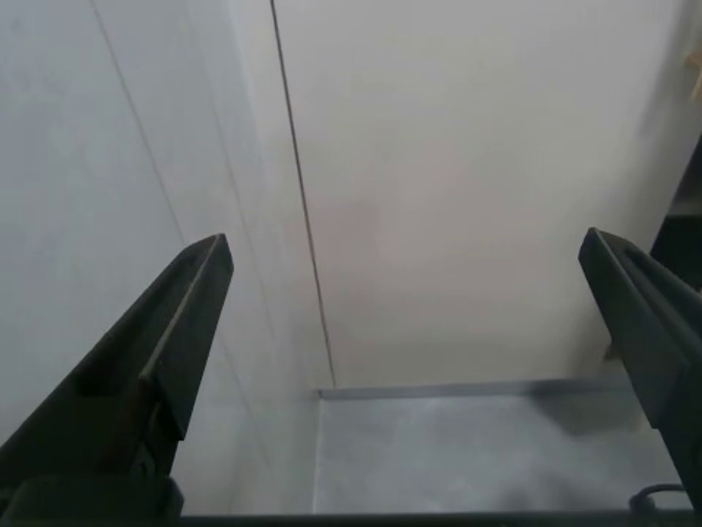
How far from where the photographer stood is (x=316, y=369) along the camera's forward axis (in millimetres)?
704

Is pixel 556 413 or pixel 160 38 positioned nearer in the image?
pixel 160 38

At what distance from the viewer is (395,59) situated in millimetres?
412

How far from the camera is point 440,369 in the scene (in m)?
0.700

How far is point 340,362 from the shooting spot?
0.682 meters

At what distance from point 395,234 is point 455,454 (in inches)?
19.34

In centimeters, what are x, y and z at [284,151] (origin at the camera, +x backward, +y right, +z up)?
(-47.0, -6.4, 10.9)

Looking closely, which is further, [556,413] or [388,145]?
[556,413]

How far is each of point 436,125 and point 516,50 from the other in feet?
0.305

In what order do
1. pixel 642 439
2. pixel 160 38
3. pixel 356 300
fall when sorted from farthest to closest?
1. pixel 642 439
2. pixel 356 300
3. pixel 160 38

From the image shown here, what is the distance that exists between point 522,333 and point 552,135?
0.293m

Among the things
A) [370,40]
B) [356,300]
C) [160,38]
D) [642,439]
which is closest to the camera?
[160,38]

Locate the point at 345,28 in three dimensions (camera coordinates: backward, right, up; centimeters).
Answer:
(-39.5, -0.4, 19.4)

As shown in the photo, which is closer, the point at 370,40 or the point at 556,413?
the point at 370,40

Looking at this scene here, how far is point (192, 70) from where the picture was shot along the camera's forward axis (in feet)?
1.092

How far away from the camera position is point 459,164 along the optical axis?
477mm

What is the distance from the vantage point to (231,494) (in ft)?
1.333

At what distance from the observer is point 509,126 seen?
0.450m

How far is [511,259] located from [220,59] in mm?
378

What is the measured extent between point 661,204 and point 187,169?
48.4 cm

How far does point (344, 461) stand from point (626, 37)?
28.27 inches

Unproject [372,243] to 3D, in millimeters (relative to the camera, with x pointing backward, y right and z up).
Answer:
(-544, 25, 22)

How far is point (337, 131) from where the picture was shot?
1.495ft
